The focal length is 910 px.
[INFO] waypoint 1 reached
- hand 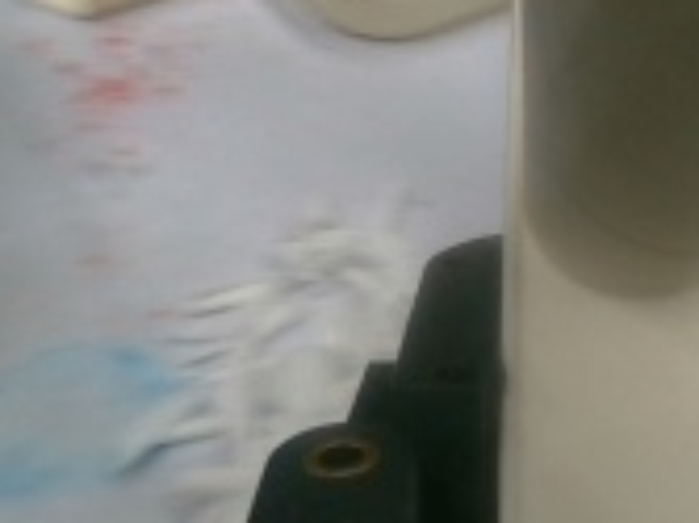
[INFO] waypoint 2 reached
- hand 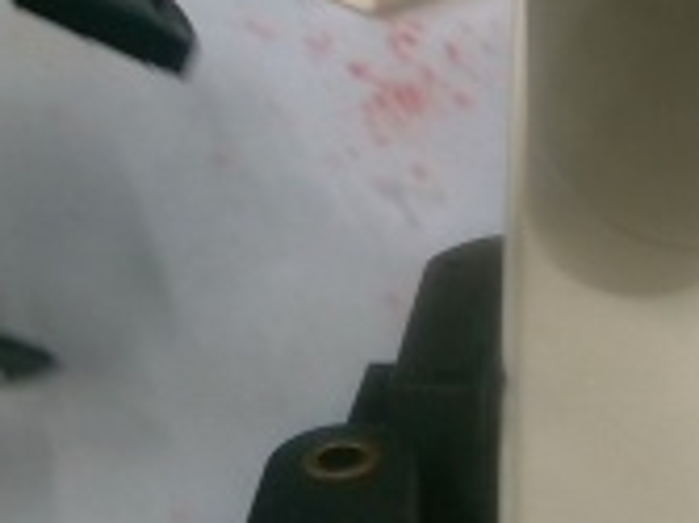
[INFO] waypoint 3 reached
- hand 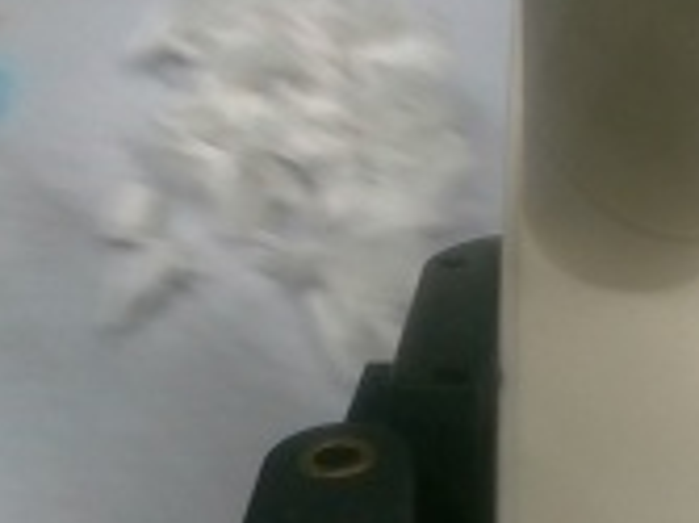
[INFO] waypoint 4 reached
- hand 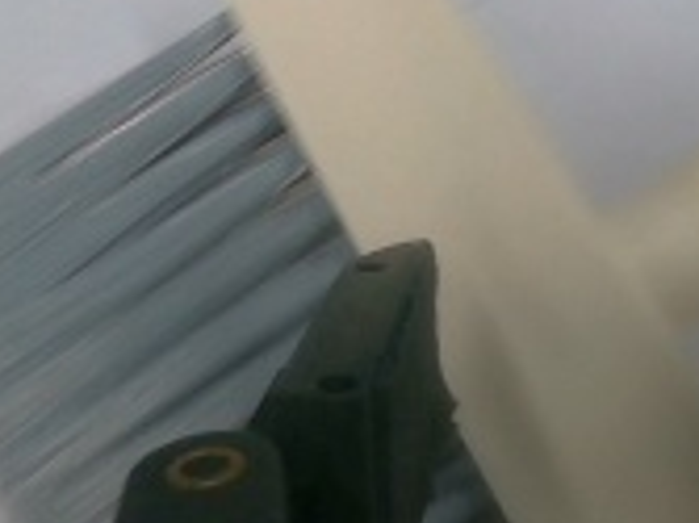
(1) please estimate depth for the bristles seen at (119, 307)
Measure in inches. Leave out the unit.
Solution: 6.2
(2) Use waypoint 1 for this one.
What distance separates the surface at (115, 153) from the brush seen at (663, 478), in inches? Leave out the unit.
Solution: 10.2
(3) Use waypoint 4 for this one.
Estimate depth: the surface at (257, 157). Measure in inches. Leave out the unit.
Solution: 6.6
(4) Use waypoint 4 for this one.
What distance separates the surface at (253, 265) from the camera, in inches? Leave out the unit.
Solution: 6.3
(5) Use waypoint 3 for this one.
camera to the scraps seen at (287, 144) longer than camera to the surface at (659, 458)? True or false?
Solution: true
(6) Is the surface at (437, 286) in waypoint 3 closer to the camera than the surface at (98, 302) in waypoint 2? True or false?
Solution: true
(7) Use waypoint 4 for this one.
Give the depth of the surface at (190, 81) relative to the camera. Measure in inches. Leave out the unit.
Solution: 6.9
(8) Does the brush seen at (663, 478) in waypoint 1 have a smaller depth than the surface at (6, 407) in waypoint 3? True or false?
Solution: true
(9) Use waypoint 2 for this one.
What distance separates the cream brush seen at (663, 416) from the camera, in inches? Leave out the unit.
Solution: 3.2
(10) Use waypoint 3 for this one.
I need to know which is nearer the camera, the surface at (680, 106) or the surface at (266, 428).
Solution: surface at (680, 106)
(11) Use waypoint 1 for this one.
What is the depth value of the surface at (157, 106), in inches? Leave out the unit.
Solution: 12.8
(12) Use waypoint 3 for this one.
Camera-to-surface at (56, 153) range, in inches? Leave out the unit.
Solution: 10.6
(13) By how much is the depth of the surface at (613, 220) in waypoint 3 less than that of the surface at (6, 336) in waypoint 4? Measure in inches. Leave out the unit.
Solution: 2.8
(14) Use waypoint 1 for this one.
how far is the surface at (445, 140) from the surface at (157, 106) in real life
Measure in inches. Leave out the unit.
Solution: 3.8
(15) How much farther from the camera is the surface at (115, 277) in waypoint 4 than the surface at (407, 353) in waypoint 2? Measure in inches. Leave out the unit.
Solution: 2.9
